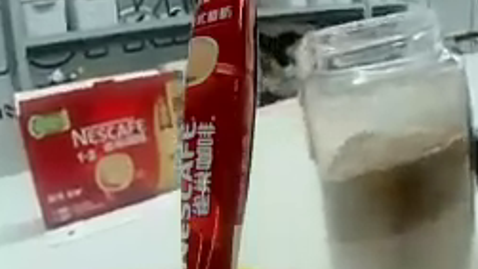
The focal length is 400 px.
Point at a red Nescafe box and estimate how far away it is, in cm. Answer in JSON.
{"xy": [101, 140], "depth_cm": 51.6}
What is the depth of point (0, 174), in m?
2.318
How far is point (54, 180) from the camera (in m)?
0.477
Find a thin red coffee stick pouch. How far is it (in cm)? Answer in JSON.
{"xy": [219, 98], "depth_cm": 9.6}
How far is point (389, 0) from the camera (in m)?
3.868
